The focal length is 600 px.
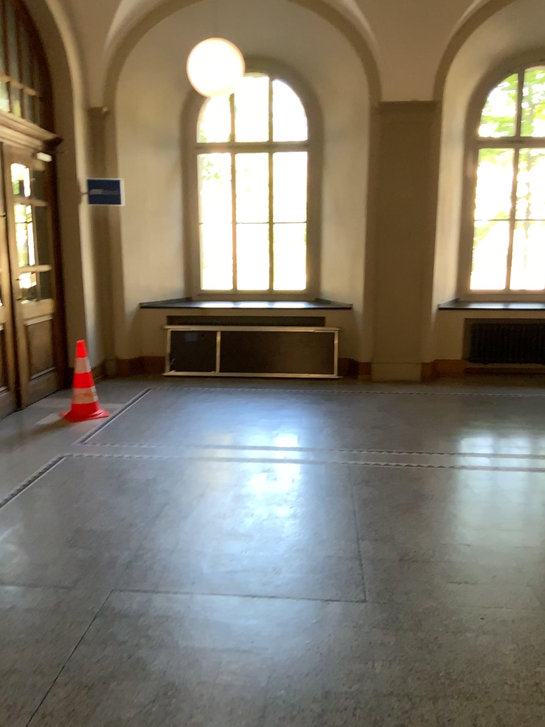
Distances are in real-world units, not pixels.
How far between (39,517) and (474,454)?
10.5ft

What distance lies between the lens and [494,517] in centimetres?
366

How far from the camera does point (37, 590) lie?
287 centimetres

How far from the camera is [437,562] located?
3.12 metres

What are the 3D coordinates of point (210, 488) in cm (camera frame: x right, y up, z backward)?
(-41, -90, -408)

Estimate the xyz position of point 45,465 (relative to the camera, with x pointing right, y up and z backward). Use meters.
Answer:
(-1.67, -0.81, -4.46)

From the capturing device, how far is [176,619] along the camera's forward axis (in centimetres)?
264

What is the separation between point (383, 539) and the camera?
11.1 ft

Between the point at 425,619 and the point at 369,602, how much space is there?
0.26 meters

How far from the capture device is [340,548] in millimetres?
3277

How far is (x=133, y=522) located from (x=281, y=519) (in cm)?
87

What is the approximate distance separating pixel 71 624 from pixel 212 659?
671 millimetres

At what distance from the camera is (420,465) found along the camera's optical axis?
451cm

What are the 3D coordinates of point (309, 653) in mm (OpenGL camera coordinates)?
(153, -1195, -2426)

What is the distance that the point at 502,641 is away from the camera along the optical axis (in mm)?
2500

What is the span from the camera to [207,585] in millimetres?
2912
